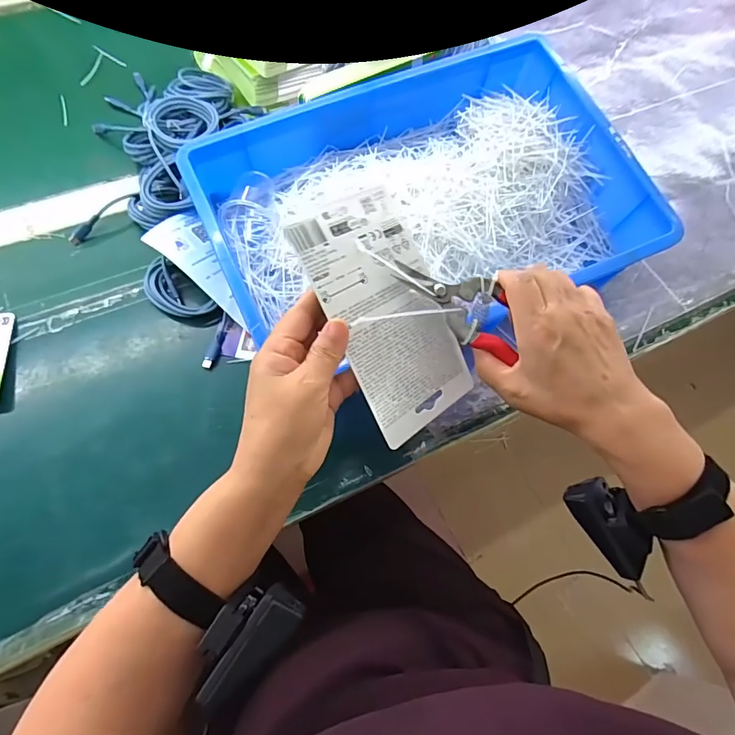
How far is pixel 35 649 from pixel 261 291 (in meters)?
0.354

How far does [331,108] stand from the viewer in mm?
477

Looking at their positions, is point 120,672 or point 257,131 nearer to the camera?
point 120,672

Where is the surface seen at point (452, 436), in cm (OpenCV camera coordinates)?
(8.3, 6.7, 43.1)

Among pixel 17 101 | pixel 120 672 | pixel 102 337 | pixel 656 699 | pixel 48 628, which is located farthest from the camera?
pixel 656 699

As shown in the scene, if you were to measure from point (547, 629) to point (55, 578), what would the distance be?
1079 millimetres

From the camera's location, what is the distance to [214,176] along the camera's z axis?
0.469 m

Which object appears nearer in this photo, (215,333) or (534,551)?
(215,333)

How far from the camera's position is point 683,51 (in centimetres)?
70.3

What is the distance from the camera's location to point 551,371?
300 mm

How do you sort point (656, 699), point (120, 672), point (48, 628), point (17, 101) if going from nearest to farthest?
1. point (120, 672)
2. point (48, 628)
3. point (17, 101)
4. point (656, 699)

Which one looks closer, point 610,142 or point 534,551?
point 610,142

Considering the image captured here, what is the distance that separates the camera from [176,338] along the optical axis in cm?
45.6

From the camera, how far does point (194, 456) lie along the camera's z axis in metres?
0.406

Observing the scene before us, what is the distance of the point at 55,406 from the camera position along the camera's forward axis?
42.1cm

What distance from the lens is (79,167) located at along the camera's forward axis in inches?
22.57

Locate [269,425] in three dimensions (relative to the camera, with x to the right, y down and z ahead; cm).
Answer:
(-5.9, 3.5, 26.8)

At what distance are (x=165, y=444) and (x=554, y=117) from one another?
53.7 cm

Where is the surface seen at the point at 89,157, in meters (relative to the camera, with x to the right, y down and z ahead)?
(-0.361, -0.273, 0.578)

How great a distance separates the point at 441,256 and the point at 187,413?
0.287 meters

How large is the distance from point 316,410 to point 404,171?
31.1 centimetres

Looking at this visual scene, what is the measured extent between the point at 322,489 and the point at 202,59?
0.622 meters

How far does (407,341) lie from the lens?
34.0 cm
